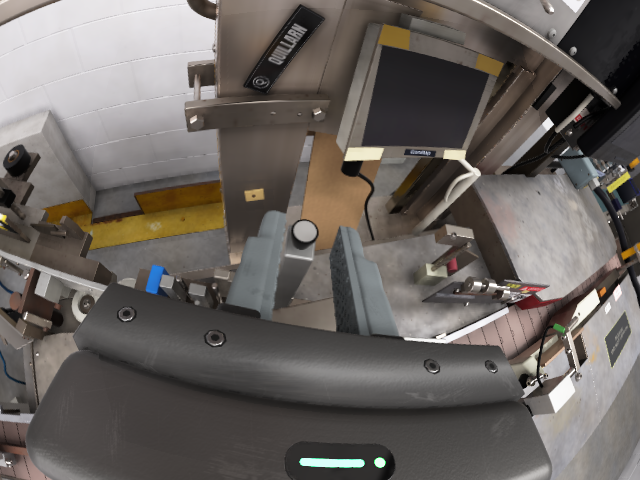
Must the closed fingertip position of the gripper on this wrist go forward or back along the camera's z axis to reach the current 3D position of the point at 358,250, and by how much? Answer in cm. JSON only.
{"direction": "back", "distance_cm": 2.1}

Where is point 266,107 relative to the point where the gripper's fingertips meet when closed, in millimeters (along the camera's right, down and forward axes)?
(-50, -136, 131)

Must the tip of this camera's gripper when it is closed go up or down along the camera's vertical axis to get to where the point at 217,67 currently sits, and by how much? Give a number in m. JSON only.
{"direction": "up", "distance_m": 0.162}

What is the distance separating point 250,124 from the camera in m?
0.30

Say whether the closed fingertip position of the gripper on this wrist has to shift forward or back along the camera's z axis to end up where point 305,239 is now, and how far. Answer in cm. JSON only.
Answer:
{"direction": "forward", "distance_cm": 2.4}

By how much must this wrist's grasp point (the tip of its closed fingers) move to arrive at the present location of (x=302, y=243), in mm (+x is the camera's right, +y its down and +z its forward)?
(-5, 4, 23)

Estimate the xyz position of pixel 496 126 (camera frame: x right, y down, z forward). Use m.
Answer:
(0.350, -0.225, 0.483)

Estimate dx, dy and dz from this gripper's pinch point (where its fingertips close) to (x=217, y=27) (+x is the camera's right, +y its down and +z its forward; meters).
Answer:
(-0.083, -0.181, 0.046)

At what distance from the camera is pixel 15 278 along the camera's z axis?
970 mm

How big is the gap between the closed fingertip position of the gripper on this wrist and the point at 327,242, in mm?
478

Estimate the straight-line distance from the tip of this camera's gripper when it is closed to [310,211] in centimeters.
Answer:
38.7

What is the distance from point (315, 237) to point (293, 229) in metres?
0.01

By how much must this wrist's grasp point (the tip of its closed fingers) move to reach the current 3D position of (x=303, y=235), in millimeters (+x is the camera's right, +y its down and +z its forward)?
(-4, 0, 25)

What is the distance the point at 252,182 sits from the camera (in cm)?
42.1

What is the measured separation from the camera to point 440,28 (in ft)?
0.72

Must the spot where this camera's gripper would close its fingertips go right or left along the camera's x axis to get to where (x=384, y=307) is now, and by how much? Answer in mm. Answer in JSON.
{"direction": "right", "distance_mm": 28}

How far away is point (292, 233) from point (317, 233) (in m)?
0.02

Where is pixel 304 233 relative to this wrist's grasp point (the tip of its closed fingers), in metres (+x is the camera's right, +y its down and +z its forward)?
(-0.004, -0.002, 0.026)

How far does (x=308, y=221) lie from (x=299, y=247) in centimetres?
1.7

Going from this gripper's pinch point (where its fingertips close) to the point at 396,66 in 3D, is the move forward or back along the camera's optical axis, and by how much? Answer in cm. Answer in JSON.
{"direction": "forward", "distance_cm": 8.5}
